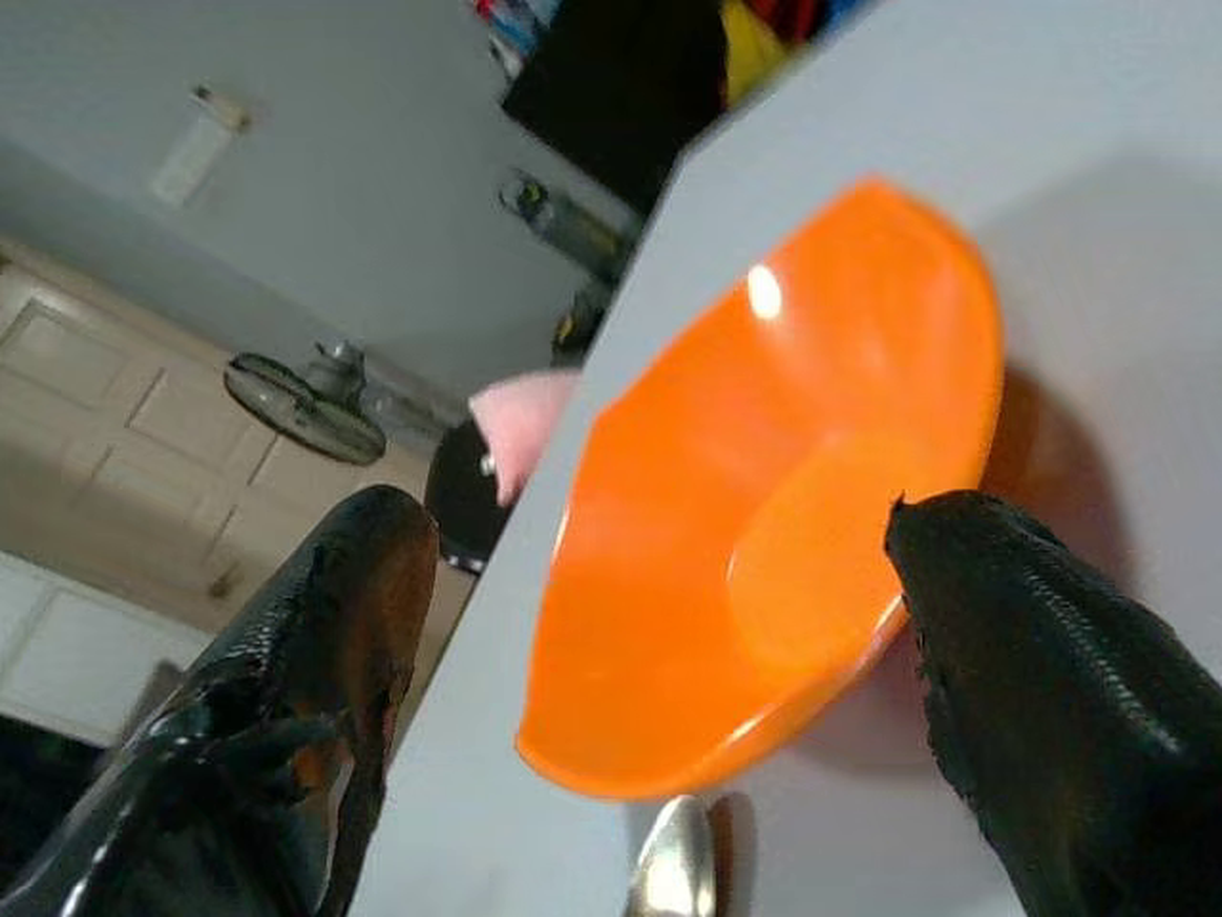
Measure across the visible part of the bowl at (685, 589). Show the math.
Real size ≈ 19.4 cm
Edges: (521, 754), (989, 285)
Size in pixels = √((989 − 521)² + (754 − 285)²) = 663 px
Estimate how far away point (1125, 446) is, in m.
0.198
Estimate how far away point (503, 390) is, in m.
0.912
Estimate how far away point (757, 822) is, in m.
0.247
